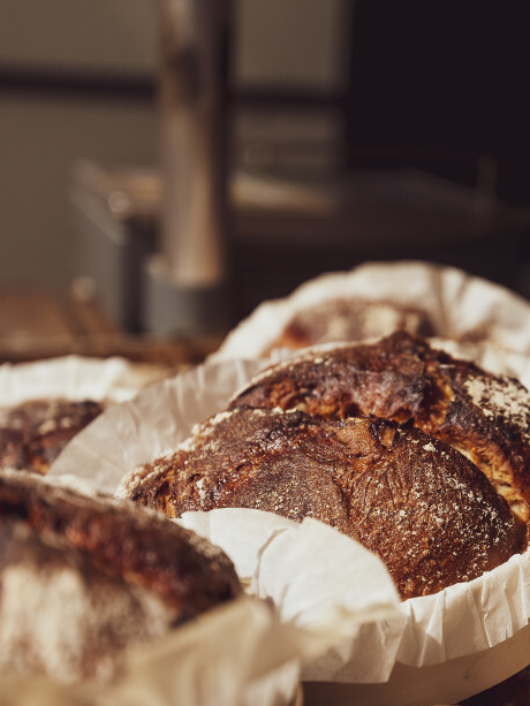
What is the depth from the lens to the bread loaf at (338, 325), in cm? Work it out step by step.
Opposite edges: (266, 347), (435, 332)
Actual size parallel to the image plane ≈ 11.0 cm
Size in pixels = sqrt((435 - 266)^2 + (347 - 332)^2) = 170 px
Focal length ≈ 1580 px
Depth = focal length * actual size / size in pixels = 1580 * 11.0 / 170 = 102.2 cm
